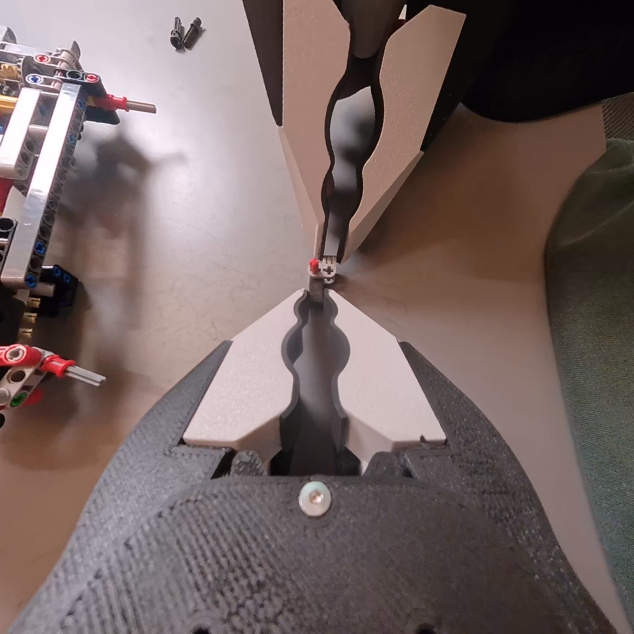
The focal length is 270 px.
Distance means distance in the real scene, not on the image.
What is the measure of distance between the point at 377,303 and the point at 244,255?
0.086 meters

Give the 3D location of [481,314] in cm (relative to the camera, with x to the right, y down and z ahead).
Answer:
(9.8, -0.1, 15.8)

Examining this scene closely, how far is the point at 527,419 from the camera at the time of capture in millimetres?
145

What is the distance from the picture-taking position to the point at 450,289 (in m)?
0.162

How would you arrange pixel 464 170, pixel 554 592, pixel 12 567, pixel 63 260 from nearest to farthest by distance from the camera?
pixel 554 592
pixel 12 567
pixel 63 260
pixel 464 170

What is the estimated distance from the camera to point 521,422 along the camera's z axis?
0.474 feet

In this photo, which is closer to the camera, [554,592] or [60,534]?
[554,592]

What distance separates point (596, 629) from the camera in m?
0.040

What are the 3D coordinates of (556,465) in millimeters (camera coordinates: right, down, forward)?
(126, 78, 140)

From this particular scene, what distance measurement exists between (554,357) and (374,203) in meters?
0.137

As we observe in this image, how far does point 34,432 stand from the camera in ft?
0.453

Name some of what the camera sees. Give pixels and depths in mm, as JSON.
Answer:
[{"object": "connector", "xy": [326, 269], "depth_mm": 147}, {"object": "part-built lego model", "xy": [37, 171], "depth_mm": 124}]

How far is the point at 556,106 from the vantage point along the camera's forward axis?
18.6 cm

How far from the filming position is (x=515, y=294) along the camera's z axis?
162mm

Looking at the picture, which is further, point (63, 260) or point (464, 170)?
point (464, 170)

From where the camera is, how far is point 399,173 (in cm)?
11.9

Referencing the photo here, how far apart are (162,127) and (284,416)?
21.7 cm

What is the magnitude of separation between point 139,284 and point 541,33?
312 mm
